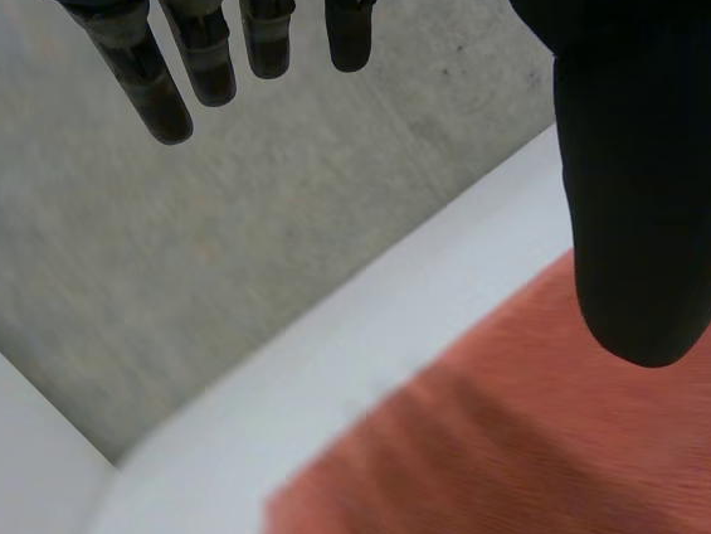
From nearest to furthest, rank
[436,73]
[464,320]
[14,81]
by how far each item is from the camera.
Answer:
1. [464,320]
2. [14,81]
3. [436,73]

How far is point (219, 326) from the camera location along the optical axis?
0.647m

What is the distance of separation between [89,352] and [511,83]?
667 millimetres

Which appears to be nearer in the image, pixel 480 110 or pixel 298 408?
pixel 298 408

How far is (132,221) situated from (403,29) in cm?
42.8

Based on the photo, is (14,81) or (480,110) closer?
(14,81)

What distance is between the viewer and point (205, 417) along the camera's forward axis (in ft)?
1.859

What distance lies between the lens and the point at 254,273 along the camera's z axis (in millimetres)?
649

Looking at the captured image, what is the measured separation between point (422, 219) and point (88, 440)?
20.20 inches

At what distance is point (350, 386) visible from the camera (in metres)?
0.416

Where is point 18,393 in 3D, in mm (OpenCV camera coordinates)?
(-379, 142, 561)

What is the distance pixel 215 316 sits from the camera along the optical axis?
25.36 inches

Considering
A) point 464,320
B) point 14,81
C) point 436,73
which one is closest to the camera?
point 464,320

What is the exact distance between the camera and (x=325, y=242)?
26.19 inches

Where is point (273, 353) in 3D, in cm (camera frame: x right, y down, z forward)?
(-10.0, 10.6, 61.1)

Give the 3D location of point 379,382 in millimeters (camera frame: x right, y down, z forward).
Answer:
(19, 91, 391)

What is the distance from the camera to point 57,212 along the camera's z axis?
0.586 m

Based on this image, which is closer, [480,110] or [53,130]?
[53,130]

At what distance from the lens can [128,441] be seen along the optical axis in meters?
0.637

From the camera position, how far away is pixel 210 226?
2.063 feet

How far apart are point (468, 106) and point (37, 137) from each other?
0.544 m

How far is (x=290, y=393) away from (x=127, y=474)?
0.246 meters

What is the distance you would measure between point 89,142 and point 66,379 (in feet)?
0.949
